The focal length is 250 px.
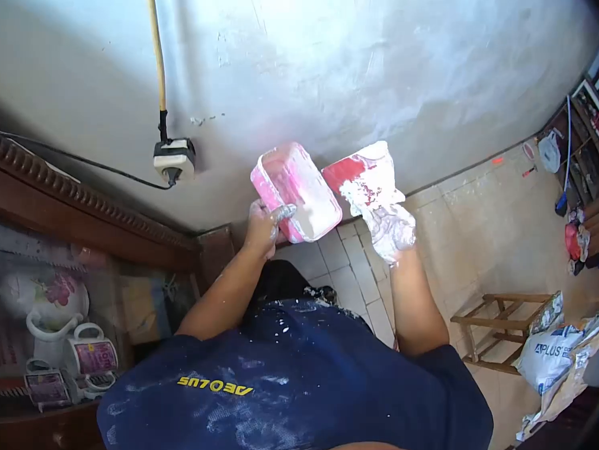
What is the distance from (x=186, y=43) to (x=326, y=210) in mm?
410

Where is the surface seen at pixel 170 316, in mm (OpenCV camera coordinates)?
(-320, 237, 533)

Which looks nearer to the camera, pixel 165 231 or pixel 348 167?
pixel 348 167

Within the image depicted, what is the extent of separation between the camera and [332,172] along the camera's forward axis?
0.424 m

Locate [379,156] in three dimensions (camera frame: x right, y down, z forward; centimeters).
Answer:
(12.9, -10.6, 36.7)

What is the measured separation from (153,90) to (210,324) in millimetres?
377

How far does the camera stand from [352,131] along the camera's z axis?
607 millimetres

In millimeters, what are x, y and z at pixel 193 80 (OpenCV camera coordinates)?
(-156, -220, 303)

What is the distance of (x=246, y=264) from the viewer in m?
0.417

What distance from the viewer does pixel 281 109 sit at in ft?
1.455

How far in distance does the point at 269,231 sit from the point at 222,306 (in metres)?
0.151

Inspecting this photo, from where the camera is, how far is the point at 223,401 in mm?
175

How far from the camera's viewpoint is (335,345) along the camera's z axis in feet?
1.005

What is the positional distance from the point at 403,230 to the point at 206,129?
39.3cm

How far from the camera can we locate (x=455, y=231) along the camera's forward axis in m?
1.398

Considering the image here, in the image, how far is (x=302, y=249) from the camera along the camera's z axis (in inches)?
55.01

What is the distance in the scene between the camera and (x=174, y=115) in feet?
1.139

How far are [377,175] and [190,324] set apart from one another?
1.317 ft

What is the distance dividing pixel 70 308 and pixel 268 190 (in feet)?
1.504
